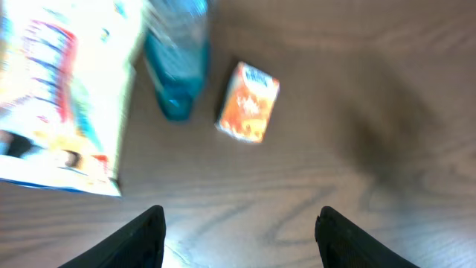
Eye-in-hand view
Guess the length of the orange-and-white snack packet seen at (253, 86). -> Approx. 3.2 inches.
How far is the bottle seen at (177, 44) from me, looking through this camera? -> Approx. 5.6 inches.
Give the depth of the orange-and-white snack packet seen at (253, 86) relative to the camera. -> Approx. 10.6 inches.
